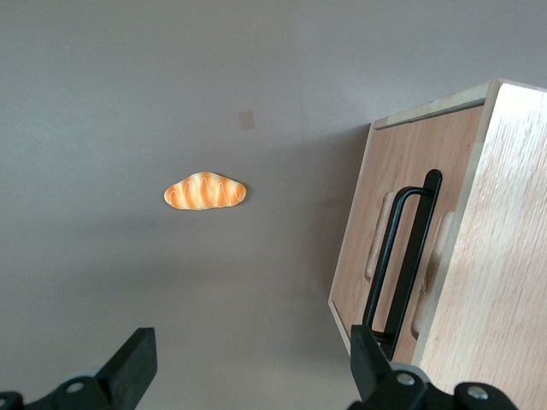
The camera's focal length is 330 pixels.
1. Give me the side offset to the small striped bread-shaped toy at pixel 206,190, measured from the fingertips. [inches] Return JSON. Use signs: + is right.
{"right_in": -4.0}
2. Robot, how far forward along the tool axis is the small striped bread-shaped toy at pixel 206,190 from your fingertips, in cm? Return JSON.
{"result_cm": 39.4}
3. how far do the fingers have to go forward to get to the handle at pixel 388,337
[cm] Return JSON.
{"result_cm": 16.8}
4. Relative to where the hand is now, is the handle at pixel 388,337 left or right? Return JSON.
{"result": "right"}
